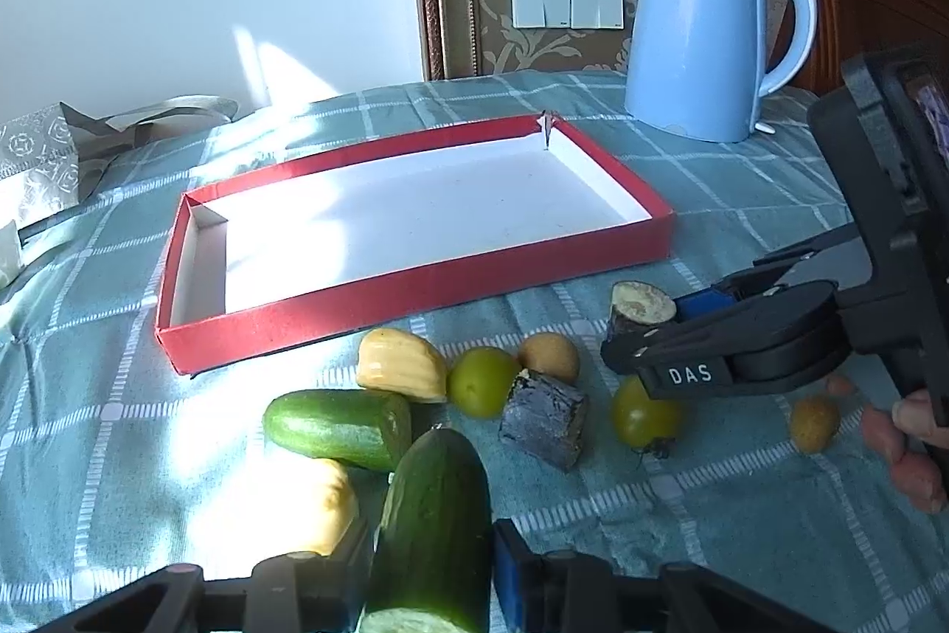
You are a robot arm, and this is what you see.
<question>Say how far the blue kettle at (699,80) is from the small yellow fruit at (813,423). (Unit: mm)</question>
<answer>Best guess: 410 millimeters.</answer>
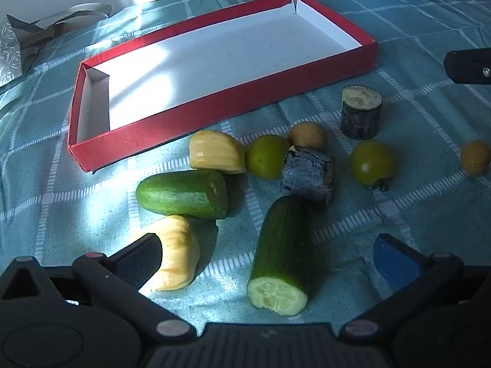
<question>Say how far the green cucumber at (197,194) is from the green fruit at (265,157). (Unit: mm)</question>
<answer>Best guess: 53 millimeters.</answer>
